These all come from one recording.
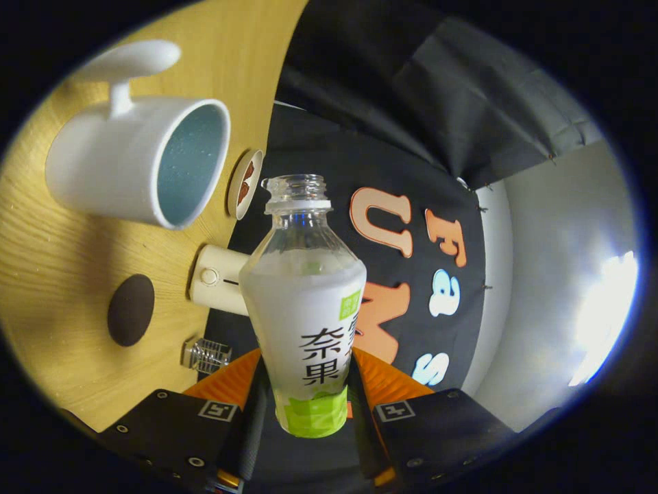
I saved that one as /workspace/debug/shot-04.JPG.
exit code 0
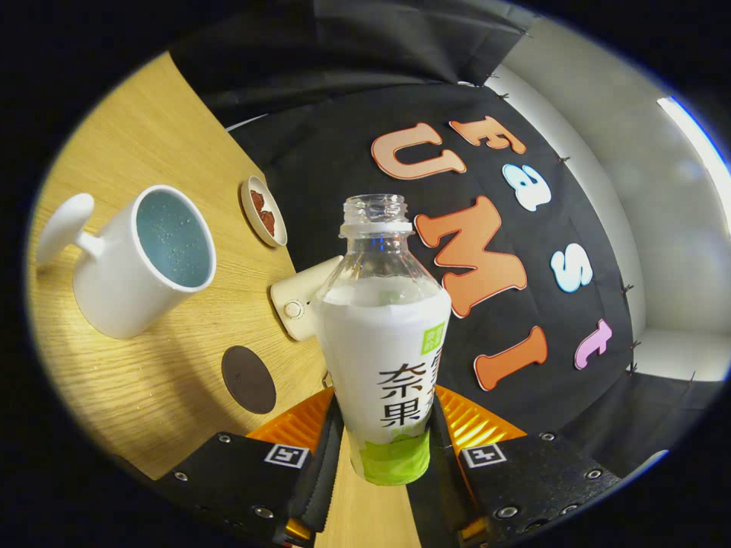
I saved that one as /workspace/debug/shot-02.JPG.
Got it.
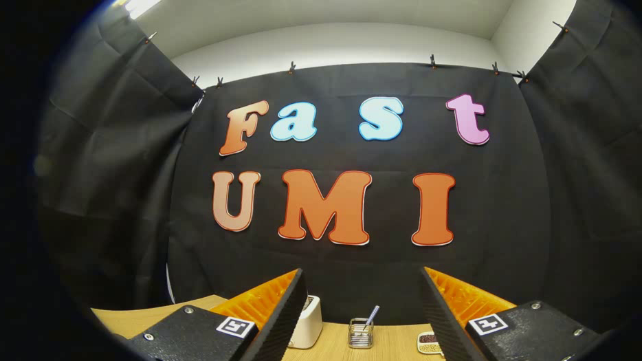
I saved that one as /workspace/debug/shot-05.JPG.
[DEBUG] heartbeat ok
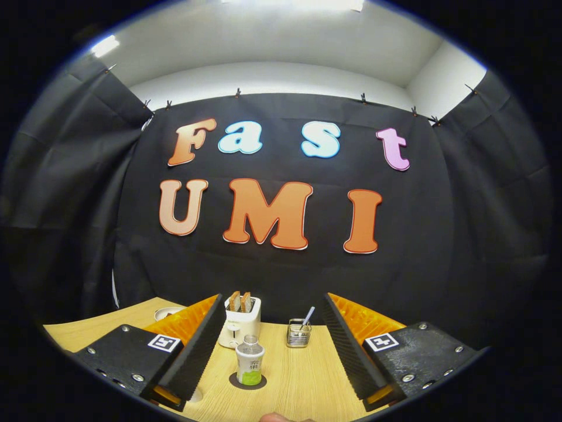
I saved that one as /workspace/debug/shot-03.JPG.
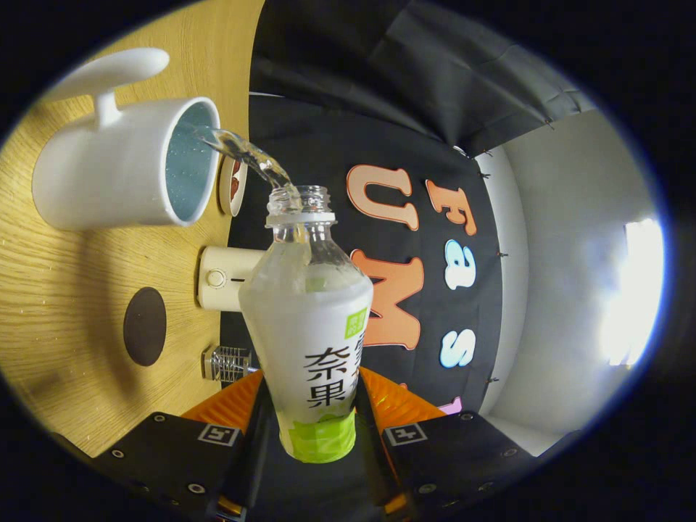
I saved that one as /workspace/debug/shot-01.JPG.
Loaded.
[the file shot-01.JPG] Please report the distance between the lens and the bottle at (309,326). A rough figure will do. The camera is 80 mm from the bottle at (309,326).
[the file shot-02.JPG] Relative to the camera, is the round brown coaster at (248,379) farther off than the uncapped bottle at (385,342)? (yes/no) Yes
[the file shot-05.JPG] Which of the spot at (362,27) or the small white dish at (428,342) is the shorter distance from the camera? The small white dish at (428,342) is the nearer one.
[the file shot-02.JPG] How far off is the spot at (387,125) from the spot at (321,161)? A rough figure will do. 321 mm
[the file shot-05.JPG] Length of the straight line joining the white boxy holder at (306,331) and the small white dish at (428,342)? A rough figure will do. Just about 363 mm.
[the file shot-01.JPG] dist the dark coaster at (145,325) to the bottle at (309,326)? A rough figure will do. Best guess: 254 mm.
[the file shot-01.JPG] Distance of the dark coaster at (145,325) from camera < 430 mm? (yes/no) Yes
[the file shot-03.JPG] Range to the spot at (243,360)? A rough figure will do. The depth is 245 mm.
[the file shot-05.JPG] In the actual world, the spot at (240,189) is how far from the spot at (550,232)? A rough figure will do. I'd say 1365 mm.
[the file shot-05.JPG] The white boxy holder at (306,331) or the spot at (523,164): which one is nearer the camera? Looks like the white boxy holder at (306,331).
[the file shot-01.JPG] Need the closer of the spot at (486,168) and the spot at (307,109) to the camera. It looks like the spot at (307,109) is nearer.
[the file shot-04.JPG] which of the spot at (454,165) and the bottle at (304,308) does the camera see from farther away The spot at (454,165) lies farther out.
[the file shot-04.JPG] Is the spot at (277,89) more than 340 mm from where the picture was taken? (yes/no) Yes
